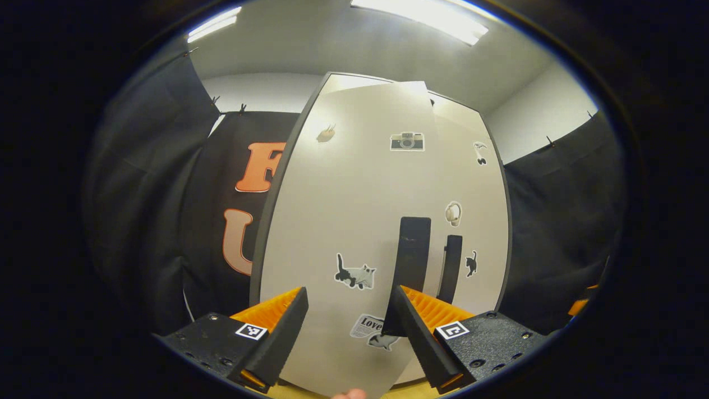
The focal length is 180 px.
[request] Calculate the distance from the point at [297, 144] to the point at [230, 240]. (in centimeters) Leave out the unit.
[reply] 62.4
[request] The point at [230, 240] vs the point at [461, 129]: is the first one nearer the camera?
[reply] No
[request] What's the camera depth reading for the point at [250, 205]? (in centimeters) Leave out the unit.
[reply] 67.8
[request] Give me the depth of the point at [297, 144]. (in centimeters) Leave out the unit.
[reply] 30.0
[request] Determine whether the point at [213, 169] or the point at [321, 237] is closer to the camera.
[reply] point at [321, 237]
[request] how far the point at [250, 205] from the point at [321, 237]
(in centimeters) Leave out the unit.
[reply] 58.8
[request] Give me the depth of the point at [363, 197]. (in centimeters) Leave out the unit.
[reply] 26.1
